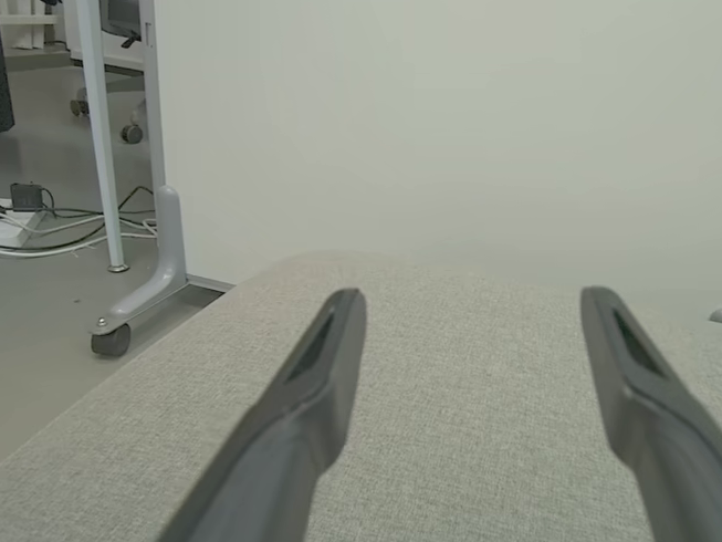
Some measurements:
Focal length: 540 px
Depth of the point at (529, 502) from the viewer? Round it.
About 0.27 meters.
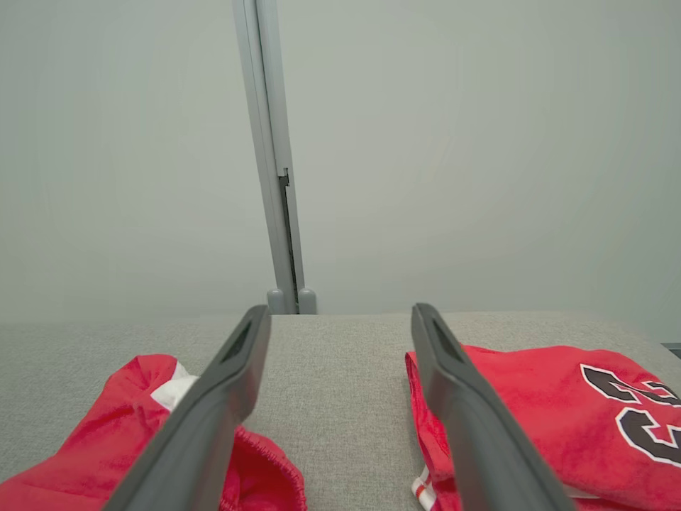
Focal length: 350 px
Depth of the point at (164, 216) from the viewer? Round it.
About 0.75 meters.
